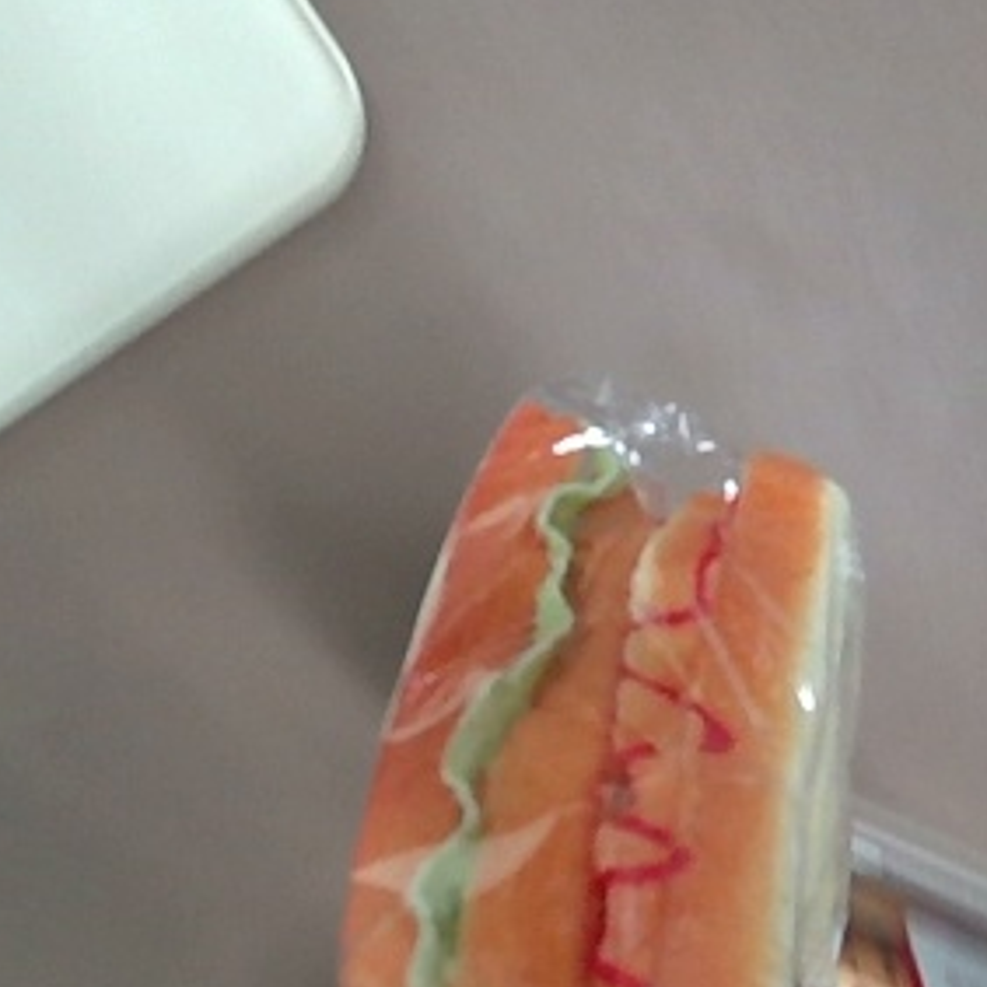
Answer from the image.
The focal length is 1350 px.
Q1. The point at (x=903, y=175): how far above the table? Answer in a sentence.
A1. The point at (x=903, y=175) is 0.0 in above the table.

